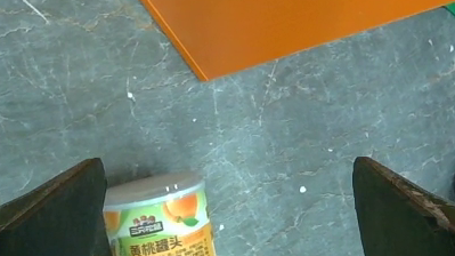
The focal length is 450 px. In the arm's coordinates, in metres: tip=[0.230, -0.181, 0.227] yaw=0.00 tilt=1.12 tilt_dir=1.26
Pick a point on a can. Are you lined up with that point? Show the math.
Can: pixel (160, 231)
Going straight down, the gripper lands at: (74, 175)
Offset right in the image ≈ 0.039 m
Offset up in the image ≈ -0.037 m
Image right, in the arm's axes = (cos(yaw), sin(yaw)) = (cos(0.00), sin(0.00)) = (1.000, 0.000)
Image up, in the arm's axes = (-sin(yaw), cos(yaw)) = (0.000, 1.000)
Move = offset right × image right + offset up × image up = 0.039 × (1.000, 0.000) + (-0.037) × (0.000, 1.000) = (0.039, -0.037) m
Target = tip + move = (0.230, -0.181) + (0.039, -0.037) = (0.269, -0.218) m
Distance to move = √(0.039² + (-0.037)²) = 0.054 m
Lined up (within 0.02 m)? 0.054 ≥ 0.02, so no
